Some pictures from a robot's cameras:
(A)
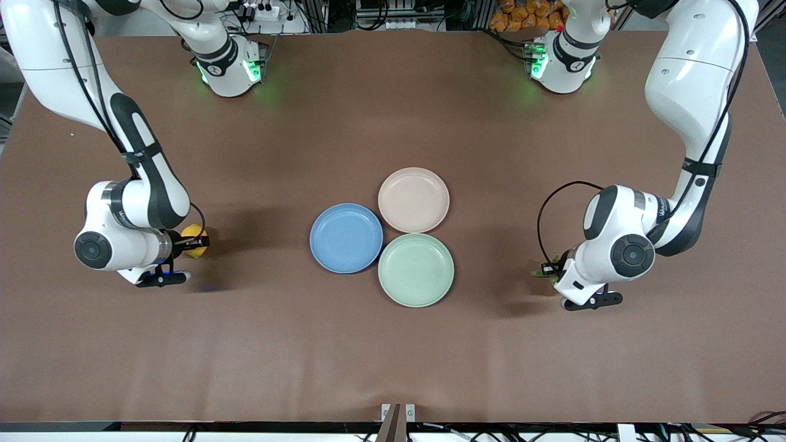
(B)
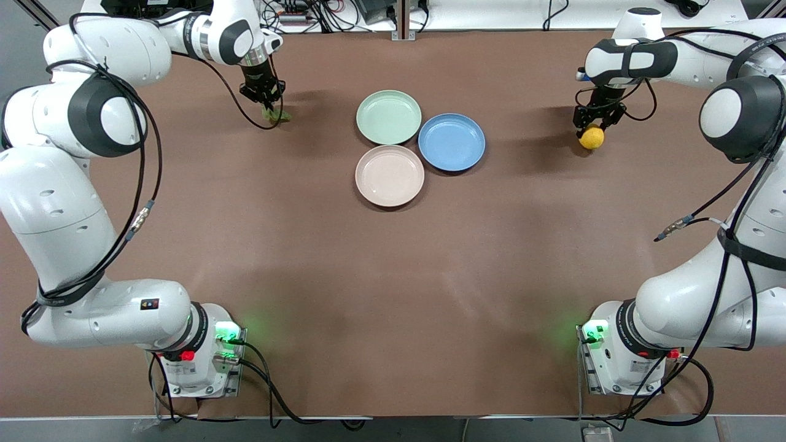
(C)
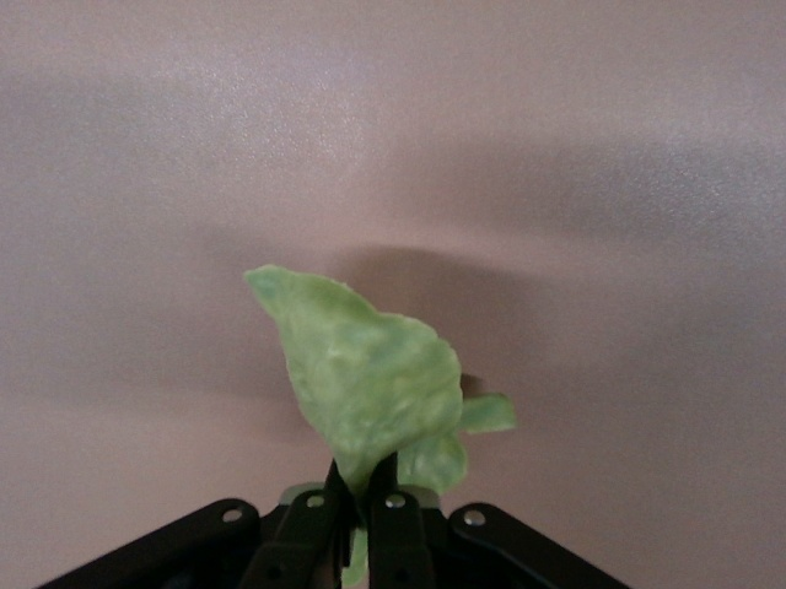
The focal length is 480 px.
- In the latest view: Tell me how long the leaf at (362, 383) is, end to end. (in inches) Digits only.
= 2.3
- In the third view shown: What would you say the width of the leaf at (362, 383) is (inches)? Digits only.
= 1.6
